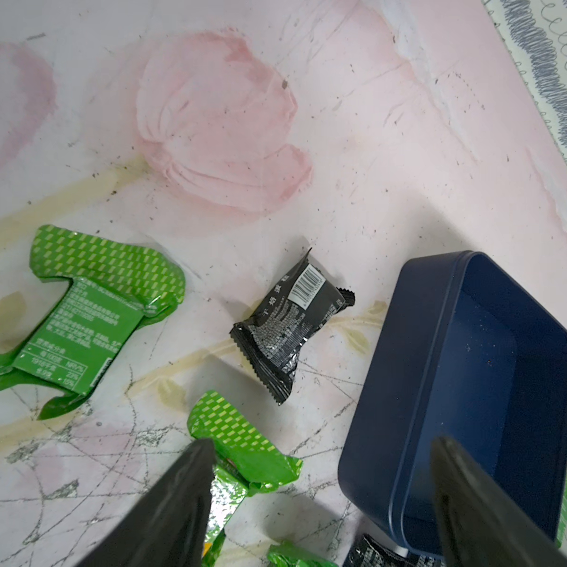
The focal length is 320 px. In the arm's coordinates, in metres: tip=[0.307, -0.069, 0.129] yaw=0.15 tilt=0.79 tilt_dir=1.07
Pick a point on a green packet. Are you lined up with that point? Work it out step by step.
Green packet: at (217, 422)
Going straight down, the gripper lands at: (224, 389)
Offset right in the picture ≈ -0.009 m
Offset up in the picture ≈ -0.011 m
Picture right, in the arm's axes = (cos(yaw), sin(yaw)) = (cos(0.15), sin(0.15)) = (0.989, 0.149)
Picture up, in the arm's axes = (-sin(yaw), cos(yaw)) = (-0.149, 0.989)
Move = offset right * picture right + offset up * picture up = -0.009 * (0.989, 0.149) + (-0.011) * (-0.149, 0.989) = (-0.007, -0.012) m
New position = tip + move = (0.307, -0.069) + (-0.007, -0.012) = (0.300, -0.081) m
Distance to move = sqrt((-0.007)^2 + (-0.012)^2) = 0.014 m
Lined up (within 0.02 m)? 0.014 < 0.02, so yes
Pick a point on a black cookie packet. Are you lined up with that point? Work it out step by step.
Black cookie packet: at (302, 300)
Going straight down, the gripper lands at: (224, 389)
Offset right in the picture ≈ 0.037 m
Offset up in the picture ≈ 0.049 m
Picture right, in the arm's axes = (cos(yaw), sin(yaw)) = (cos(0.15), sin(0.15)) = (0.989, 0.149)
Picture up, in the arm's axes = (-sin(yaw), cos(yaw)) = (-0.149, 0.989)
Move = offset right * picture right + offset up * picture up = 0.037 * (0.989, 0.149) + 0.049 * (-0.149, 0.989) = (0.029, 0.054) m
New position = tip + move = (0.307, -0.069) + (0.029, 0.054) = (0.336, -0.015) m
Distance to move = sqrt(0.029^2 + 0.054^2) = 0.061 m
Lined up (within 0.02 m)? 0.061 >= 0.02, so no
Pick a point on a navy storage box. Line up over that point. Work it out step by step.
Navy storage box: at (472, 374)
Going straight down, the gripper lands at: (224, 389)
Offset right in the picture ≈ 0.233 m
Offset up in the picture ≈ -0.010 m (measured parallel to the ground, though from here the point appears above the landing spot)
Picture right, in the arm's axes = (cos(yaw), sin(yaw)) = (cos(0.15), sin(0.15)) = (0.989, 0.149)
Picture up, in the arm's axes = (-sin(yaw), cos(yaw)) = (-0.149, 0.989)
Move = offset right * picture right + offset up * picture up = 0.233 * (0.989, 0.149) + (-0.010) * (-0.149, 0.989) = (0.232, 0.025) m
New position = tip + move = (0.307, -0.069) + (0.232, 0.025) = (0.539, -0.044) m
Distance to move = sqrt(0.232^2 + 0.025^2) = 0.233 m
Lined up to begin with (within 0.02 m)? 0.233 >= 0.02, so no
